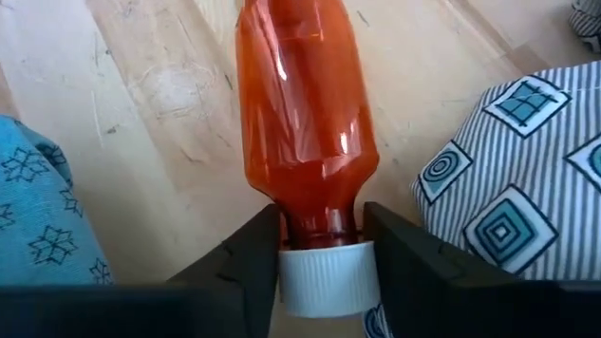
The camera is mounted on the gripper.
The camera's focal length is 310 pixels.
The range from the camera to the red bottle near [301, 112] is 3.5 inches.
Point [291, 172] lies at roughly 3.5 inches from the camera.
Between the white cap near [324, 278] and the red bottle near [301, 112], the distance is 1.8 inches.
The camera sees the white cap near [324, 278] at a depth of 3.3 inches.
